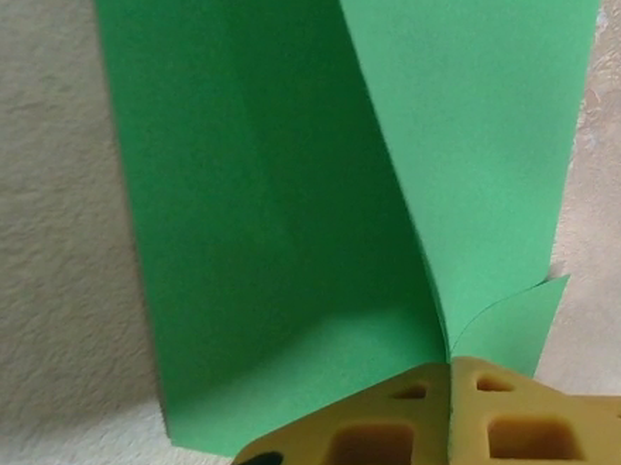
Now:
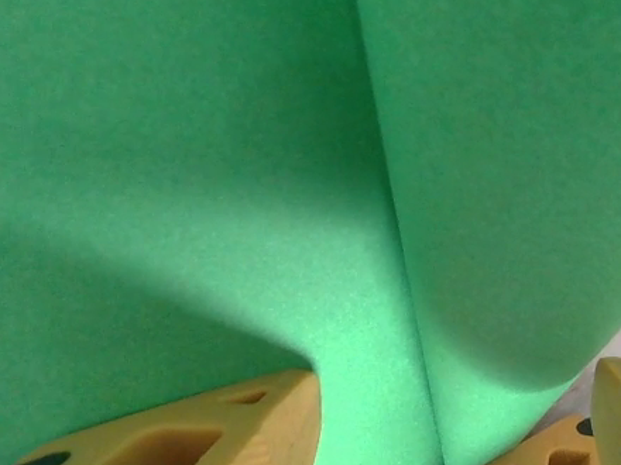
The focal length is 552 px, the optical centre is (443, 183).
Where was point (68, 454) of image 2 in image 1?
on the gripper
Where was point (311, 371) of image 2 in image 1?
moved
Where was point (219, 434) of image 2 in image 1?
on the gripper
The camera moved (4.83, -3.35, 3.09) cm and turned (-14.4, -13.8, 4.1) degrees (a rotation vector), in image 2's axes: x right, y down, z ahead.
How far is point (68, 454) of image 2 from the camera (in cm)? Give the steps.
In image 1: it moves with the camera, so can't triangulate
Estimated depth ≈ 6.5 cm
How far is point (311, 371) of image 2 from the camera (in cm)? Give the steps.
In image 1: it moved, so can't triangulate
Estimated depth ≈ 9.1 cm
